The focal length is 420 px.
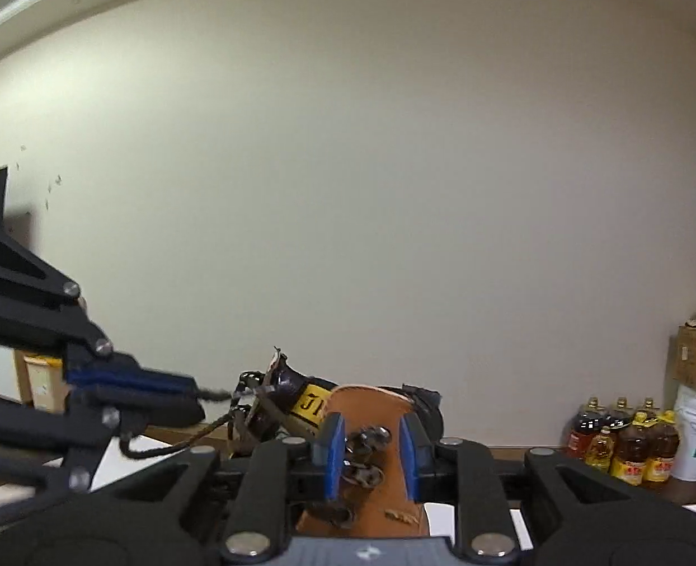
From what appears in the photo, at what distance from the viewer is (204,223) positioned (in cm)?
176.0

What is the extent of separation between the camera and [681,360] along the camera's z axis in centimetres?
140.8

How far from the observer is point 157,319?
6.042 ft

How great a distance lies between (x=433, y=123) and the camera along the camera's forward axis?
1.609 metres

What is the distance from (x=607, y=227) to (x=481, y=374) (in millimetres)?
868

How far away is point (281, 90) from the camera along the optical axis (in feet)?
5.412

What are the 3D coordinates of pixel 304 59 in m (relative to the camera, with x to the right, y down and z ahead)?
(-0.197, -0.972, 1.619)

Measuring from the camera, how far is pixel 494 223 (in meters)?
1.625

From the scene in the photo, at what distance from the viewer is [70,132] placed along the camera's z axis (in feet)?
5.916

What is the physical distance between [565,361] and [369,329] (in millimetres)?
879

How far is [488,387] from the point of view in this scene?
169.1 centimetres

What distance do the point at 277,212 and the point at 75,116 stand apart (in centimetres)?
135.7

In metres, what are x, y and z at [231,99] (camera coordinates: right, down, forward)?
(-0.518, -0.819, 1.677)

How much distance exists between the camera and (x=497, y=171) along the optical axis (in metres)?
1.602

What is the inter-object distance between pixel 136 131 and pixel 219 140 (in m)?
0.480

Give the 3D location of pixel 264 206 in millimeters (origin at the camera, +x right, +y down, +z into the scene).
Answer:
(-352, -324, 1721)

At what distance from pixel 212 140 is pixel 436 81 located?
0.988 metres

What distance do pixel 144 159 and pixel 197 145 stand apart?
11.76 inches
